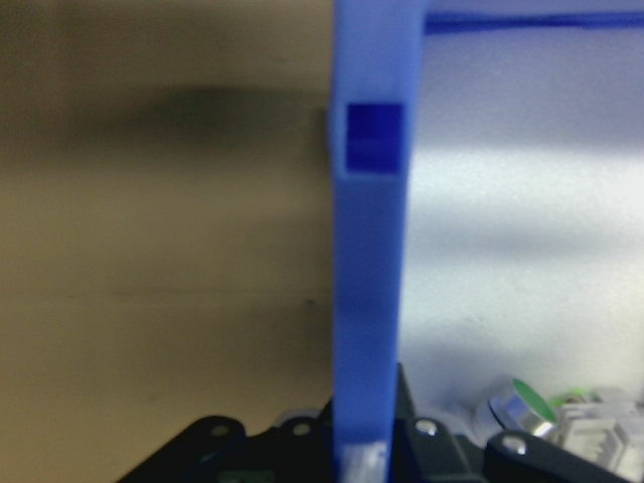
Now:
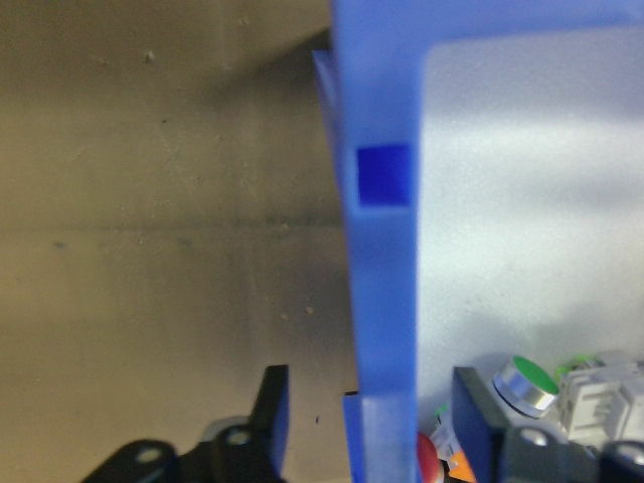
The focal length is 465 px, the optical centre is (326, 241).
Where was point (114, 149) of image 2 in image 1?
hidden
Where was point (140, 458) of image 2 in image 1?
on the gripper
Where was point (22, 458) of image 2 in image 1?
hidden
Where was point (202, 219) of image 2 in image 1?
hidden
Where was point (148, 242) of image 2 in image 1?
hidden
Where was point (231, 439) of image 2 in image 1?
on the gripper
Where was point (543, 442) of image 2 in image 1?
on the gripper
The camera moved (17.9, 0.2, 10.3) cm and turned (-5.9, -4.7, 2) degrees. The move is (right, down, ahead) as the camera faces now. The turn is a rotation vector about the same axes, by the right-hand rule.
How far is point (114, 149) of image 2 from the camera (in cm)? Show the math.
In image 1: hidden, so can't triangulate
Estimated depth ≈ 20.6 cm
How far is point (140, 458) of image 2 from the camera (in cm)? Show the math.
In image 1: it moves with the camera, so can't triangulate
Estimated depth ≈ 10.1 cm
